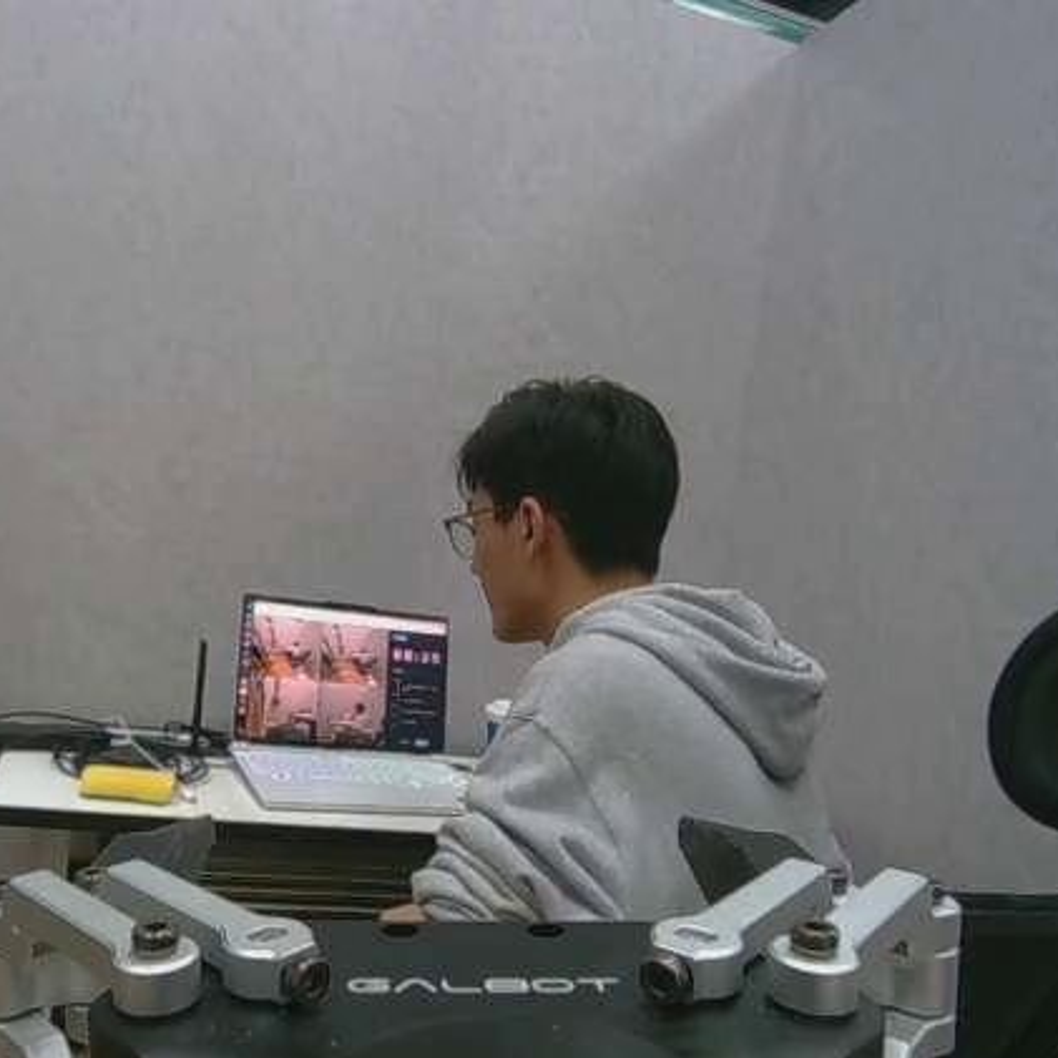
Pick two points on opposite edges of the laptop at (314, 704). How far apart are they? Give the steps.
Actual size ≈ 33.6 cm
Opposite edges: (237, 700), (443, 713)
Size in the image = √((443 − 237)² + (713 − 700)²) = 206 px
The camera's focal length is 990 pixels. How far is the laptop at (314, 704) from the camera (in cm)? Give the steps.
Distance = focal length × actual size / size in the image = 990 × 33.6 / 206 = 161.5 cm
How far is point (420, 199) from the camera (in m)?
1.713
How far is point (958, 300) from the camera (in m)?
1.431
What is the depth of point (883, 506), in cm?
153.1
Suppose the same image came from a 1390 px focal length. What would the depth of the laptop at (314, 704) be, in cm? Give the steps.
Distance = focal length × actual size / size in the image = 1390 × 33.6 / 206 = 226.7 cm
